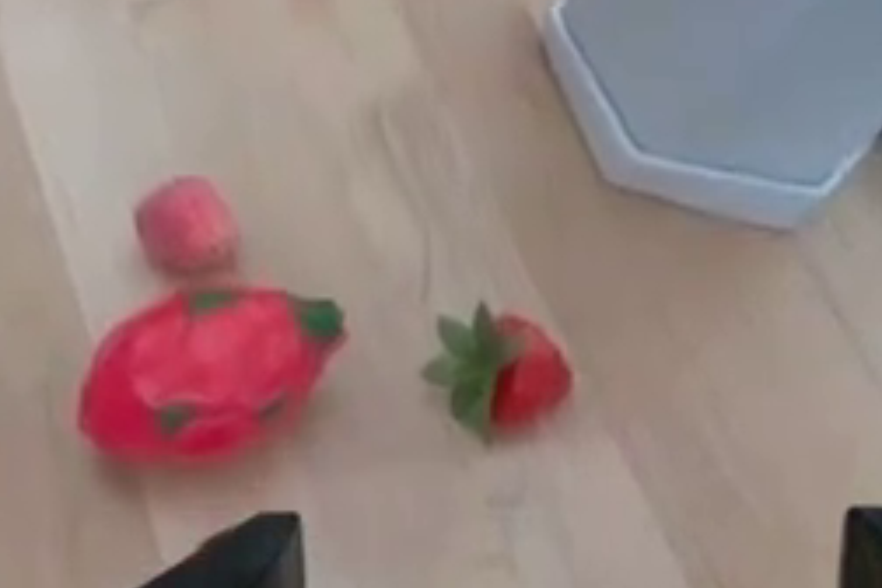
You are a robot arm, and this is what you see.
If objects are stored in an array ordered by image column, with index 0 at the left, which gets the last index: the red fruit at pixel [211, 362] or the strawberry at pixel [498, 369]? The strawberry
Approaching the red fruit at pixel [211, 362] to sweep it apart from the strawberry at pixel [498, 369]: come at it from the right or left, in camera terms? Right
